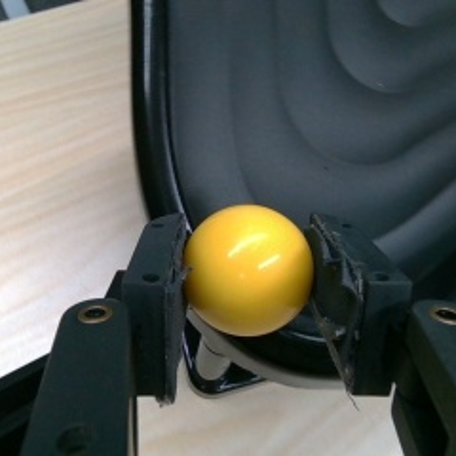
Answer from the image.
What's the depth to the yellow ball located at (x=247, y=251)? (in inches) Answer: Somewhere near 3.6 inches.
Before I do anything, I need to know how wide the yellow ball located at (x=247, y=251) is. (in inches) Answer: Around 1.1 inches across.
